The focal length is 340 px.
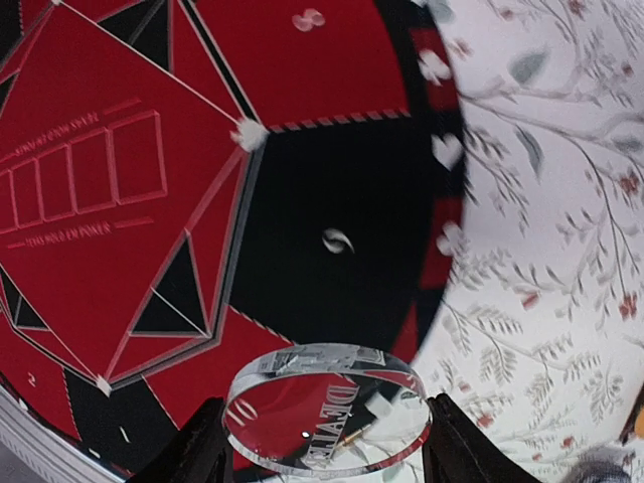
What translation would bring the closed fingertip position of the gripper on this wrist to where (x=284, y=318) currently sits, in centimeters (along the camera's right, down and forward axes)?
(-2.1, -1.2, 7.7)

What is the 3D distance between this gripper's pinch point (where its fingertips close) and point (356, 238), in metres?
0.086

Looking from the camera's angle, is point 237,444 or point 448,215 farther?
point 448,215

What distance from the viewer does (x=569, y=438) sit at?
0.169m

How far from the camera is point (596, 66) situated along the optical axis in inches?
5.18

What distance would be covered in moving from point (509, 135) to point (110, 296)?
24.1cm

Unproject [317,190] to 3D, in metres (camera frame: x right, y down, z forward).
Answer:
(-0.003, -0.023, 0.158)

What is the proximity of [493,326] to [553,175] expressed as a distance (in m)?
0.085

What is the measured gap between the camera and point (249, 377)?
84mm

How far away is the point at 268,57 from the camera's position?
150mm

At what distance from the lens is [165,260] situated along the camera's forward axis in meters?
0.173

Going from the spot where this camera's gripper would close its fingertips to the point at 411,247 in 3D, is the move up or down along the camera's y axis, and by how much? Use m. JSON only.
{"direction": "up", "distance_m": 0.049}

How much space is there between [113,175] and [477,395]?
24.4cm

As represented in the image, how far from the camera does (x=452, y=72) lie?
14.3cm

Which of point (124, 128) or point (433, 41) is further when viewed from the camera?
point (124, 128)

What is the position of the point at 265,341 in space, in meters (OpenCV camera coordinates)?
(-0.031, 0.054, 0.174)

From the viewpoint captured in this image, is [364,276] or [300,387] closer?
[300,387]

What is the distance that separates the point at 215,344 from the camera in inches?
7.00

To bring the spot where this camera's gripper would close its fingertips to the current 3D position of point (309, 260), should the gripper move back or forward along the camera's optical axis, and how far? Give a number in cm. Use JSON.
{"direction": "forward", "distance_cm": 7.1}

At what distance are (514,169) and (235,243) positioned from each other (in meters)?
0.143

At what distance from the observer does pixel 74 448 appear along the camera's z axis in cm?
22.1

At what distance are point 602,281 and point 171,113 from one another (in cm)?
25.6

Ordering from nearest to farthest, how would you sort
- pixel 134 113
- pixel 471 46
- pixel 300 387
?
pixel 300 387, pixel 471 46, pixel 134 113

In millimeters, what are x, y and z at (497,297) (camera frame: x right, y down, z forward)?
(89, 30, 159)

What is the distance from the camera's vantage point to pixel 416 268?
0.159m

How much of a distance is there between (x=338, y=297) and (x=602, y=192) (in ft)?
0.512

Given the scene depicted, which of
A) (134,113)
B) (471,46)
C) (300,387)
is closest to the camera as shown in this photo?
(300,387)
